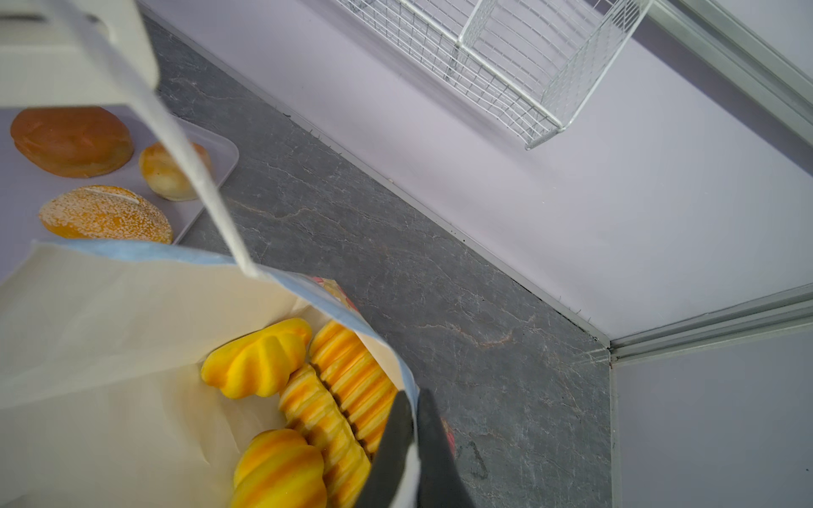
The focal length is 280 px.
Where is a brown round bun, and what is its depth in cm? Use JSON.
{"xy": [97, 210], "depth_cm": 29.1}
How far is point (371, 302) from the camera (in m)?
0.418
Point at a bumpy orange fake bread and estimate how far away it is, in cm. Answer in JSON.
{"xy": [362, 388], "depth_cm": 24.5}
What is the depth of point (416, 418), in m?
0.078
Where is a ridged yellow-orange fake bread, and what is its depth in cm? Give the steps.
Position in the image: (250, 367)
Edges: (248, 334), (273, 394)
Apparent size = √((273 − 248)² + (394 − 334)²) = 65 px
Physical size ≈ 5.4 cm
Depth = focal length × physical size / apparent size = 280 × 5.4 / 65 = 23.3 cm
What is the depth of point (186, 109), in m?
0.449
